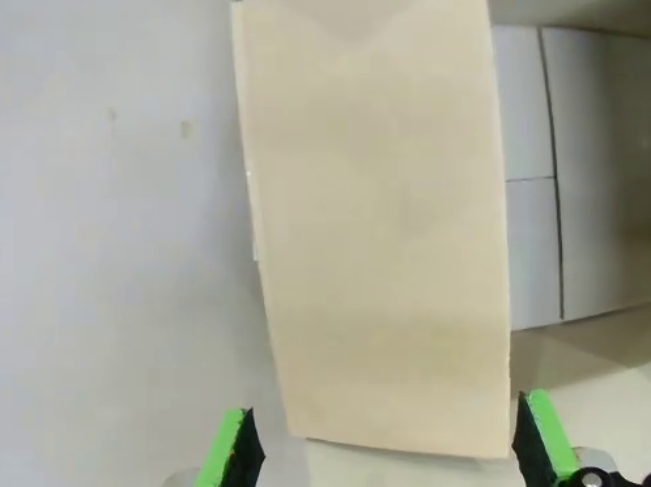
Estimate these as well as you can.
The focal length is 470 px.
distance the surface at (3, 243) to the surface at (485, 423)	37.8 centimetres
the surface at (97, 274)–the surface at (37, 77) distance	16.8 centimetres
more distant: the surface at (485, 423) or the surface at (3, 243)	the surface at (3, 243)
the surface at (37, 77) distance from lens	31.6 centimetres
